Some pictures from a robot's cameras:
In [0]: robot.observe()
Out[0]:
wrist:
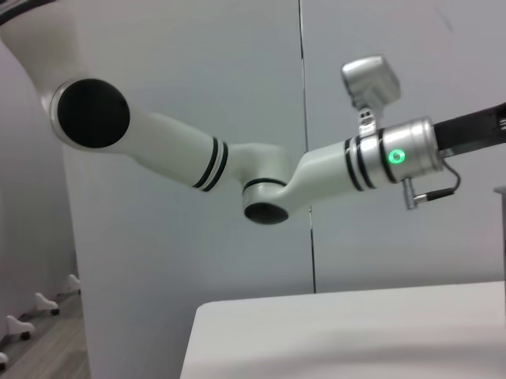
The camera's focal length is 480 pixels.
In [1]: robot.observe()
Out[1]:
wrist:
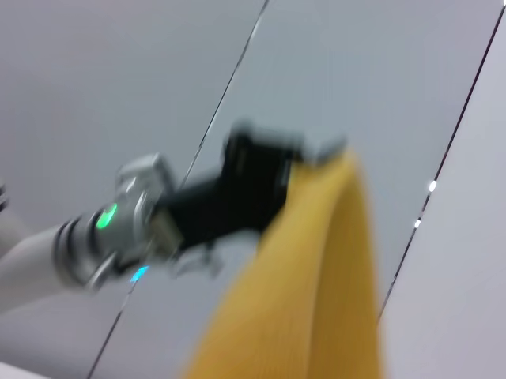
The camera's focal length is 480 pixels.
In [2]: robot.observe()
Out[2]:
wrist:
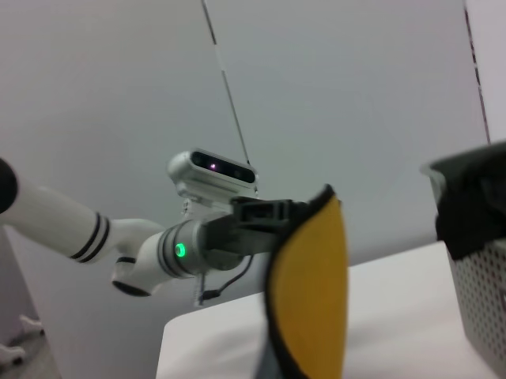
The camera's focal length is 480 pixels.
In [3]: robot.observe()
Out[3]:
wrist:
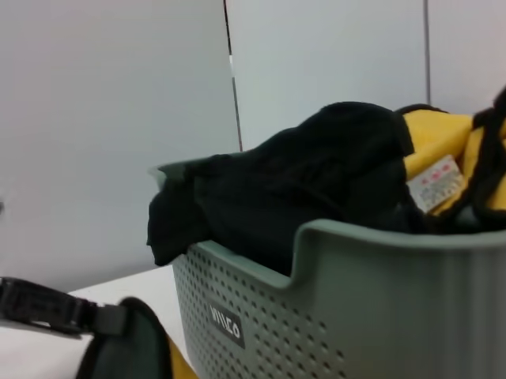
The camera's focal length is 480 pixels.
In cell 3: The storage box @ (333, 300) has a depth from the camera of 0.243m.
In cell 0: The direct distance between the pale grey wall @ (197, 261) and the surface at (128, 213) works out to 0.143m.
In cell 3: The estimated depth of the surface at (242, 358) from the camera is 0.340m.
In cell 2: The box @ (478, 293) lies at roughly 0.452m from the camera.
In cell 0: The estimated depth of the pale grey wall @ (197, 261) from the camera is 0.828m.
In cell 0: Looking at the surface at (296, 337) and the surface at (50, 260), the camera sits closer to the surface at (296, 337).
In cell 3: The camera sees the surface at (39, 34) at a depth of 0.660m.
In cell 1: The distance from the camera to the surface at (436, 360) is 0.734m.
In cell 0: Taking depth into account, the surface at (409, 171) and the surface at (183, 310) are 0.518m apart.
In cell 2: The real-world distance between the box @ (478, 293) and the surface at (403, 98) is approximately 0.438m.
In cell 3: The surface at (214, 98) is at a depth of 0.813m.
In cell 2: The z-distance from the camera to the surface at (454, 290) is 0.696m.
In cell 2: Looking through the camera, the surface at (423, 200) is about 0.854m away.
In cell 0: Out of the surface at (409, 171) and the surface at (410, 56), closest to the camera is the surface at (409, 171).
